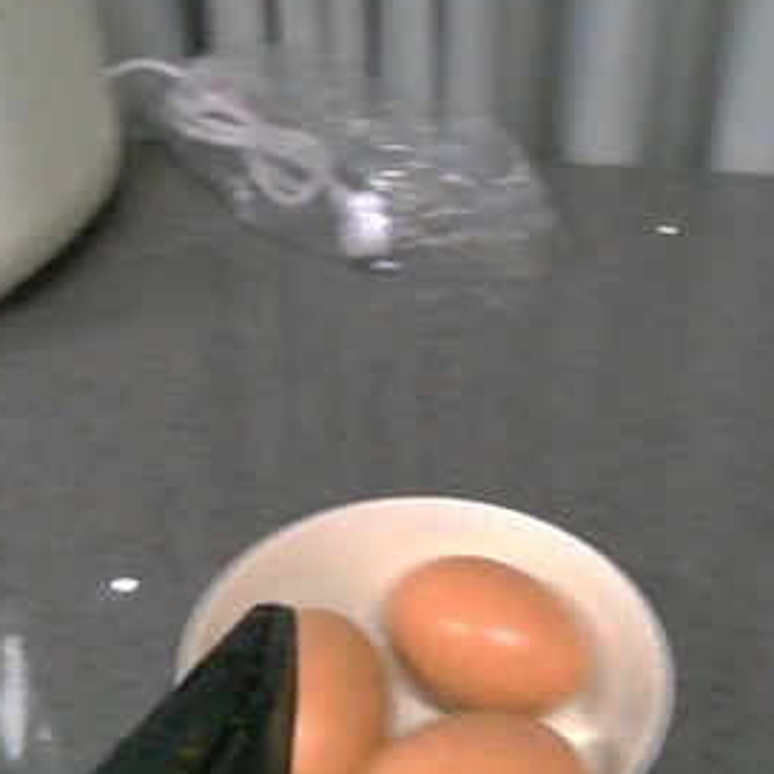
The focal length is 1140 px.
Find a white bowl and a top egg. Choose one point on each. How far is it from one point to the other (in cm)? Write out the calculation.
White bowl: pixel (334, 559), depth ≈ 31.9 cm
Top egg: pixel (485, 635), depth ≈ 29.4 cm
Difference in the image plane ≈ 4.4 cm
Depth difference = 31.9 − 29.4 = 2.5 cm
Total distance = √(difference in the image plane² + depth difference²) = √(4.4² + 2.5²) = 5.1 cm
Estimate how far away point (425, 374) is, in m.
0.47
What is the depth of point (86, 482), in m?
0.41
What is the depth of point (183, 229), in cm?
58.5
